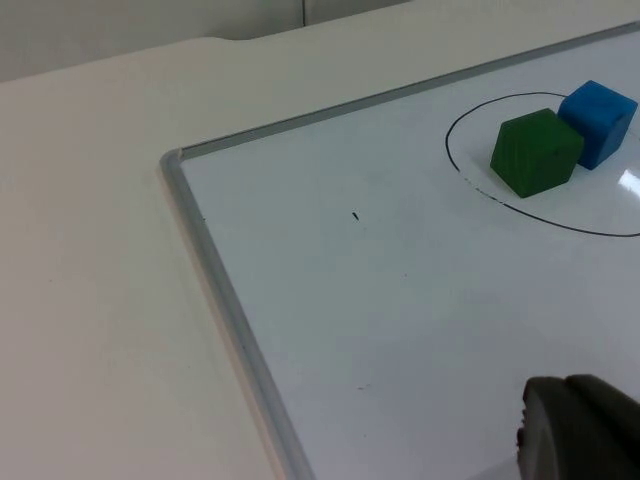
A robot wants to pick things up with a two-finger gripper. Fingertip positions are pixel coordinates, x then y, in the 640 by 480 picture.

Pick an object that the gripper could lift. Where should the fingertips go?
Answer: [[483, 148], [574, 179]]

